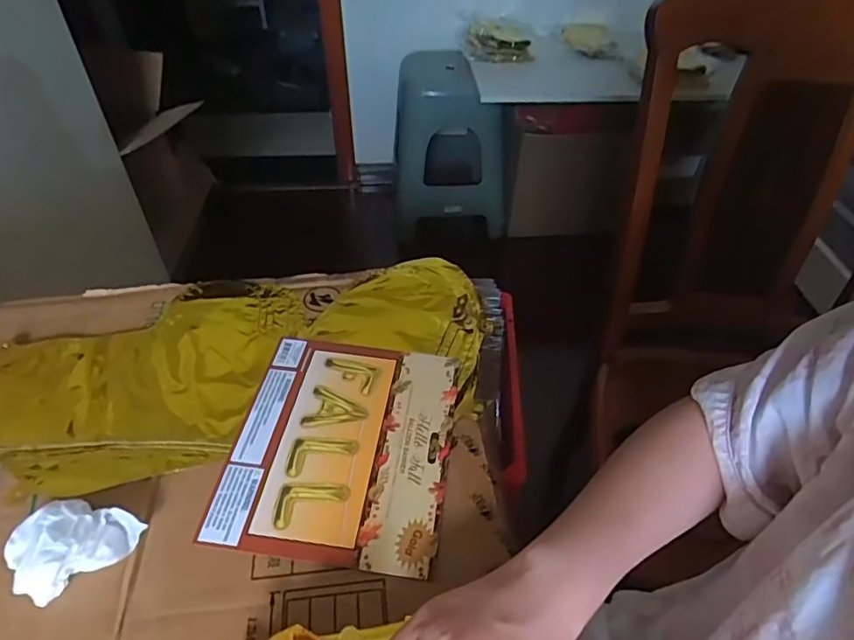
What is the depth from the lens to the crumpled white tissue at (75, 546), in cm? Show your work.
Edges: (11, 592), (136, 516)
Physical size parallel to the image plane ≈ 9.4 cm
Size in pixels = sqrt((136 - 11)^2 + (592 - 516)^2) = 146 px
Focal length ≈ 560 px
Depth = focal length * physical size / size in pixels = 560 * 9.4 / 146 = 36.1 cm
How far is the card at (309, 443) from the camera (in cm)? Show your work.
Edges: (204, 513), (437, 552)
Physical size parallel to the image plane ≈ 18.2 cm
Size in pixels = sqrt((437 - 204)^2 + (552 - 513)^2) = 236 px
Depth = focal length * physical size / size in pixels = 560 * 18.2 / 236 = 43.2 cm
